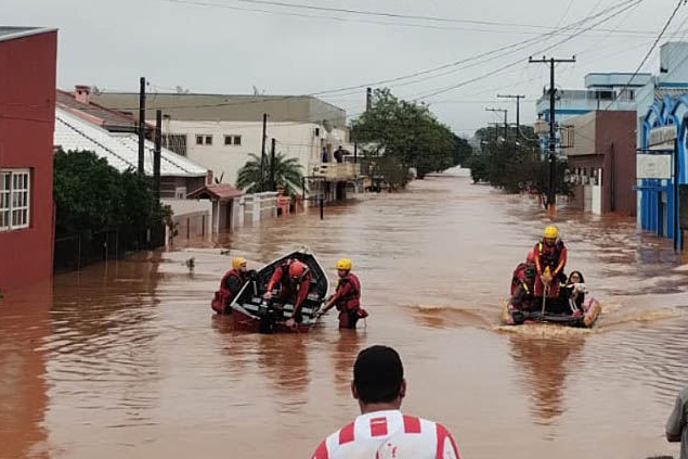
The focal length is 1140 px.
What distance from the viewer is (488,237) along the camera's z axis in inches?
1959

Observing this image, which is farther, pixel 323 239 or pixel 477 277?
pixel 323 239

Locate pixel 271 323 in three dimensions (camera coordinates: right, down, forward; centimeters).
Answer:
(-132, 172, 2108)

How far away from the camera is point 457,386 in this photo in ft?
51.6

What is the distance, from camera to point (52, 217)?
30.5 m

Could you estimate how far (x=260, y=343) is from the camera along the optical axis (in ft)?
64.9

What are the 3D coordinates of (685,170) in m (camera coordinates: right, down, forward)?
(14.77, -2.53, 48.70)

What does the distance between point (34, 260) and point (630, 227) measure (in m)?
36.5

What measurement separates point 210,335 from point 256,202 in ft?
135

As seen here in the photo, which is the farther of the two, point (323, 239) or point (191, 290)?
point (323, 239)

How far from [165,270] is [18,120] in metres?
7.45

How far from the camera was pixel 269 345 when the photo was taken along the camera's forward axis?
1959 cm

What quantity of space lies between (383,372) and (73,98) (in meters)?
67.4

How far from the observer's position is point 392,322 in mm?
22699

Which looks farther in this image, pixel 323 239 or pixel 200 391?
pixel 323 239

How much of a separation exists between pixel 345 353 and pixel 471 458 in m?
7.38

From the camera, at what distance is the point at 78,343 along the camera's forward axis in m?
19.7

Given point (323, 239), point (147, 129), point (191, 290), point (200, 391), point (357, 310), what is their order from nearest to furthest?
point (200, 391) < point (357, 310) < point (191, 290) < point (323, 239) < point (147, 129)

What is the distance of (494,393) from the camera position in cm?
1526

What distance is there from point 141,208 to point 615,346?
72.2 feet

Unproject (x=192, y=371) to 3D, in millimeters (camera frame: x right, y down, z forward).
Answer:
(-2216, 2081, 17023)

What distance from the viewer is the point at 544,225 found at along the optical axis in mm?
59961

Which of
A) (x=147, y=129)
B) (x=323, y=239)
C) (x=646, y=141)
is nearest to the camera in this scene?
(x=323, y=239)
